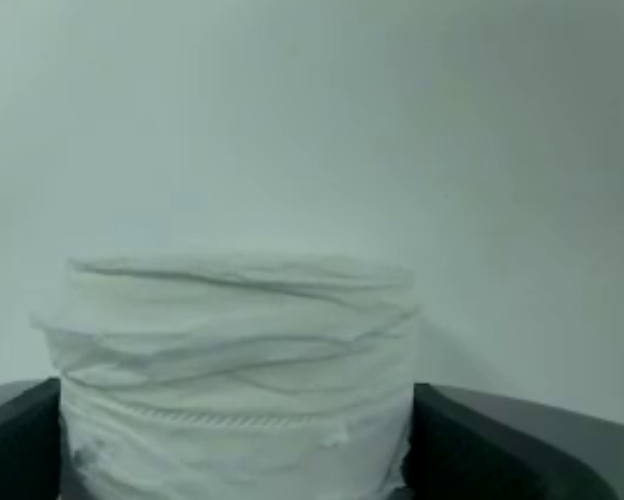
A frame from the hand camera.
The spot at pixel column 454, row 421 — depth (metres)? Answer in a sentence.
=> It's roughly 0.065 m from the lens.
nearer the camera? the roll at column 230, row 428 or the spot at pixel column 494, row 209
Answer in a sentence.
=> The roll at column 230, row 428 is the nearer one.
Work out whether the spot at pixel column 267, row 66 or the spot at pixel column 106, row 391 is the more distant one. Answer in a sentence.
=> The farther one is the spot at pixel column 267, row 66.
